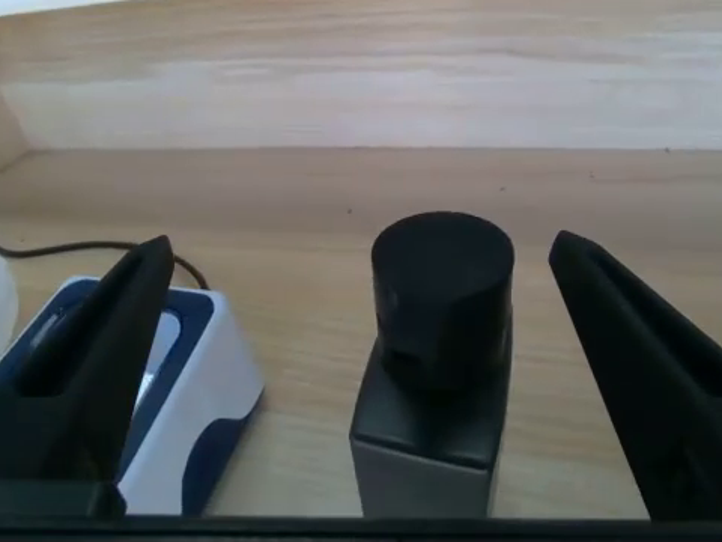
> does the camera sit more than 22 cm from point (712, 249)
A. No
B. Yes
B. Yes
